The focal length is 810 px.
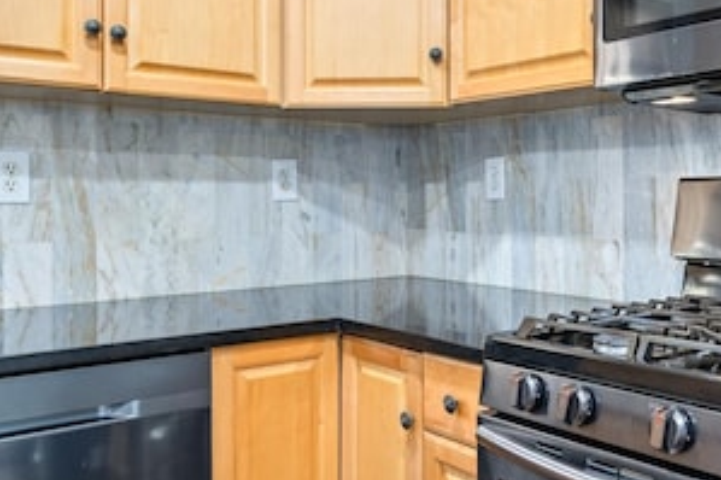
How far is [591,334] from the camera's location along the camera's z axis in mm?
1234

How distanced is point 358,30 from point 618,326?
106 cm

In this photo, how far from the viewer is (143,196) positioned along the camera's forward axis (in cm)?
218

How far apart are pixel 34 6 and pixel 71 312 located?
675 millimetres

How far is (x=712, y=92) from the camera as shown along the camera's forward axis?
139 centimetres

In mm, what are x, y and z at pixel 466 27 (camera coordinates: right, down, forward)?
(250, -495, 1845)

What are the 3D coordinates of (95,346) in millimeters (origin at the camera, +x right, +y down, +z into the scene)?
(-470, 190, 1583)

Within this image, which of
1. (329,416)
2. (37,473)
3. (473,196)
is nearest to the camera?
(37,473)

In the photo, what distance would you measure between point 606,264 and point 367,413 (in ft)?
2.17

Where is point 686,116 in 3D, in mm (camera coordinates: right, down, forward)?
(721, -273, 1687)

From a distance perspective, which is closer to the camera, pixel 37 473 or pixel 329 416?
pixel 37 473

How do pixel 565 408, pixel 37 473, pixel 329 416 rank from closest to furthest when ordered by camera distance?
pixel 565 408
pixel 37 473
pixel 329 416

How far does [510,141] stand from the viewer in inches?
84.8

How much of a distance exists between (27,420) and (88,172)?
0.76 meters

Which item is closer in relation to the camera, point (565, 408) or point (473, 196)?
point (565, 408)

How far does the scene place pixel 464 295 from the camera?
2089 millimetres

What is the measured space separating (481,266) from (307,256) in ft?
1.69

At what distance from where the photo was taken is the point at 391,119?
2335mm

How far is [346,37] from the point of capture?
1.98 meters

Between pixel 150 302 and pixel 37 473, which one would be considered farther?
pixel 150 302

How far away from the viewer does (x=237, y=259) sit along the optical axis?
7.60 feet

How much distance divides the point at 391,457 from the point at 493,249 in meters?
0.74

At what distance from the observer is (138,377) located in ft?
5.31
